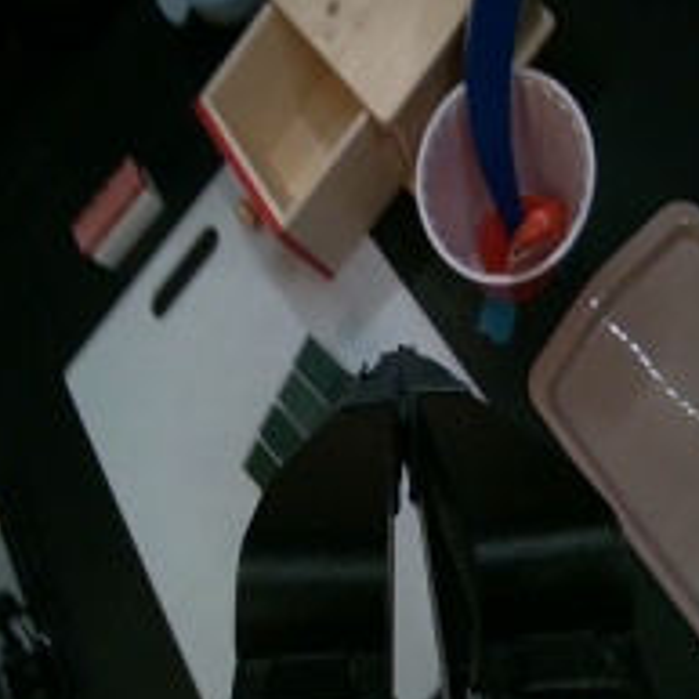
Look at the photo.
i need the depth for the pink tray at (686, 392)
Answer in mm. 364 millimeters
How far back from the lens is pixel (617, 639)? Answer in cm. 7.1 centimeters
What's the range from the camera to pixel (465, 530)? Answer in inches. 3.1 inches
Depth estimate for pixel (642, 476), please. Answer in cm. 36.4 centimeters
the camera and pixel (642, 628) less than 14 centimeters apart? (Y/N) N
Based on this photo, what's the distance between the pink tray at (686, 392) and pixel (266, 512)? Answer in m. 0.367 meters
